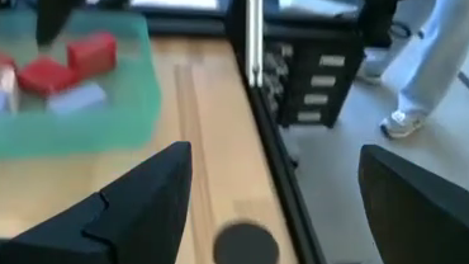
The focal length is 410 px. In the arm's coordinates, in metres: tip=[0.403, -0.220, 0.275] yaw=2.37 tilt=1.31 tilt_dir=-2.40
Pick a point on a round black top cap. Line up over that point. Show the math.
Round black top cap: pixel (247, 250)
Going straight down, the gripper lands: below the picture
Offset right in the picture ≈ 0.030 m
Offset up in the picture ≈ 0.087 m
Picture right, in the arm's axes = (cos(yaw), sin(yaw)) = (cos(2.37), sin(2.37)) = (-0.717, 0.697)
Picture up, in the arm's axes = (-sin(yaw), cos(yaw)) = (-0.697, -0.717)
Move = offset right × picture right + offset up × picture up = 0.030 × (-0.717, 0.697) + 0.087 × (-0.697, -0.717) = (-0.082, -0.041) m
Goal = tip + move = (0.403, -0.220) + (-0.082, -0.041) = (0.321, -0.261) m
Distance to move = √((-0.082)² + (-0.041)²) = 0.092 m
Lined up already (within 0.02 m)? 0.092 ≥ 0.02, so no
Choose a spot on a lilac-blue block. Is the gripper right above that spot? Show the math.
Lilac-blue block: pixel (86, 95)
Going straight down, the gripper lands: below the picture
Offset right in the picture ≈ -0.136 m
Offset up in the picture ≈ 0.282 m
Picture right, in the arm's axes = (cos(yaw), sin(yaw)) = (cos(2.37), sin(2.37)) = (-0.717, 0.697)
Picture up, in the arm's axes = (-sin(yaw), cos(yaw)) = (-0.697, -0.717)
Move = offset right × picture right + offset up × picture up = -0.136 × (-0.717, 0.697) + 0.282 × (-0.697, -0.717) = (-0.099, -0.297) m
Goal = tip + move = (0.403, -0.220) + (-0.099, -0.297) = (0.304, -0.517) m
Distance to move = √((-0.099)² + (-0.297)²) = 0.313 m
Lined up (within 0.02 m)? 0.313 ≥ 0.02, so no
